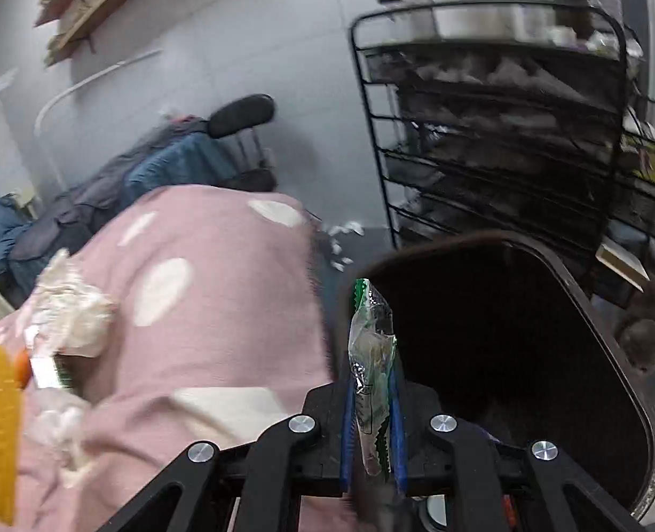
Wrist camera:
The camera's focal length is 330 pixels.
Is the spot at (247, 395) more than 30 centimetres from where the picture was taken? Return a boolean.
False

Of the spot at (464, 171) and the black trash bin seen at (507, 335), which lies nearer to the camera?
The black trash bin seen at (507, 335)

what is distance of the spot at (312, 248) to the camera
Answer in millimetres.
About 397 millimetres

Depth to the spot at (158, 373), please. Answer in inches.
About 7.7 inches

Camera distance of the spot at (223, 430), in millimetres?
About 147 millimetres

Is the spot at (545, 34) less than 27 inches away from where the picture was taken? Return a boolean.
True

